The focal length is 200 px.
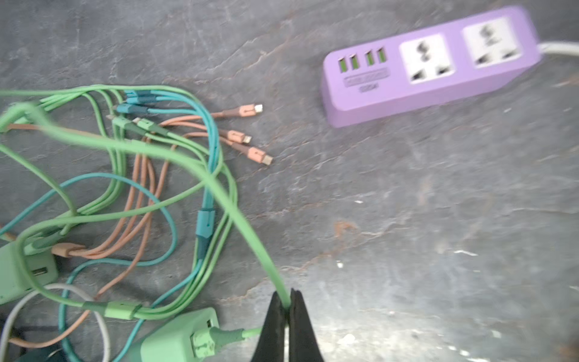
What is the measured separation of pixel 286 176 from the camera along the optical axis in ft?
0.611

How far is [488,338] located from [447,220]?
3.41 inches

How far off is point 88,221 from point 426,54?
1.082 ft

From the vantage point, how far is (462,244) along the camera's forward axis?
166mm

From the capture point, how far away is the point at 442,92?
0.536 ft

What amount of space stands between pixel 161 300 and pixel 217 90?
18.9cm

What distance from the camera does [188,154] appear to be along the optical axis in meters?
0.197

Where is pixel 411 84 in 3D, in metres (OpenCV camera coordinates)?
(0.097, -0.073, 0.157)

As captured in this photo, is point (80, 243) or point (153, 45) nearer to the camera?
point (80, 243)

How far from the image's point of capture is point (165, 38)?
0.217 metres

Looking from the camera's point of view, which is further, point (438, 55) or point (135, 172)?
point (135, 172)

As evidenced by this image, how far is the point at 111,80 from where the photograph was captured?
0.216 m

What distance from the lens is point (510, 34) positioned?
0.156 meters

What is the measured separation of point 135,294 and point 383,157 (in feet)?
0.827

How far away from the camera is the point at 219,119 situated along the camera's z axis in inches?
7.87

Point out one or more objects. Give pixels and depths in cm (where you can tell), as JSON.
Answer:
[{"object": "green charger plug", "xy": [178, 341], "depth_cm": 12.6}, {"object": "worktop", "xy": [407, 250], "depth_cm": 16.9}, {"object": "green cable", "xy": [238, 219]}, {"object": "purple power strip", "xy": [429, 65], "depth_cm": 15.8}]

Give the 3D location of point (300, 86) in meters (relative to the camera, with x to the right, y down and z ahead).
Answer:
(0.012, -0.089, 0.197)

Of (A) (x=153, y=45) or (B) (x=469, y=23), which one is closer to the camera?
(B) (x=469, y=23)
